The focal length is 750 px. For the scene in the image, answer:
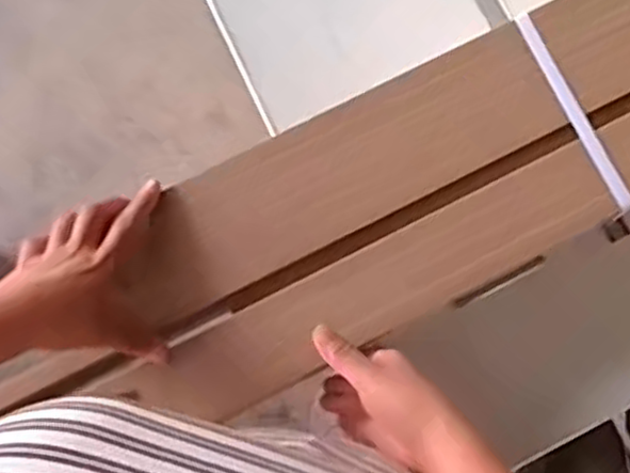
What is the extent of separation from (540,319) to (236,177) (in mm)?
314

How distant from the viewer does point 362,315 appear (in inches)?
25.43

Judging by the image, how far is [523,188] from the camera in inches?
24.76

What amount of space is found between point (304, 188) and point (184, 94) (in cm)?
90.0

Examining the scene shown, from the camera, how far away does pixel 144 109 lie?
4.937ft

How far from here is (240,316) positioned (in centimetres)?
65.8

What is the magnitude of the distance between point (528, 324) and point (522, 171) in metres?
0.164

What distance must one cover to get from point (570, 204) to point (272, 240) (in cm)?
25.7

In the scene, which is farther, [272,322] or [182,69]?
[182,69]

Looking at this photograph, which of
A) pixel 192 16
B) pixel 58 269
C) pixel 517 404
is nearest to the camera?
pixel 58 269

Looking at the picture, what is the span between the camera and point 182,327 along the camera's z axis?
65.9 centimetres

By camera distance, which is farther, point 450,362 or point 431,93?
point 450,362

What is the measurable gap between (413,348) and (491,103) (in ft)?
0.813

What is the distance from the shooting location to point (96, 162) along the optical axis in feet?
5.074

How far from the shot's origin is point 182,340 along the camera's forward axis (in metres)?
0.657

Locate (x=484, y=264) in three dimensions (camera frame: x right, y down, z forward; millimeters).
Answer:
(146, 24, 634)

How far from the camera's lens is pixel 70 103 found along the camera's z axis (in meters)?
1.519

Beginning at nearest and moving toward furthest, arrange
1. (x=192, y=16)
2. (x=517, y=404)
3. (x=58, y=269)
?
(x=58, y=269) < (x=517, y=404) < (x=192, y=16)

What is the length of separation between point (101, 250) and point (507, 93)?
0.360 metres

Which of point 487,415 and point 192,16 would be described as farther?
point 192,16

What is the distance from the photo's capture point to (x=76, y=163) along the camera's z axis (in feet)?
5.060

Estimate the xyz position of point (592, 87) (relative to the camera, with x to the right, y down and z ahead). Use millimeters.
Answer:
(245, -132, 632)

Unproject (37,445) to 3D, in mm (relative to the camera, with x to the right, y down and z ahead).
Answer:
(-110, 85, 343)
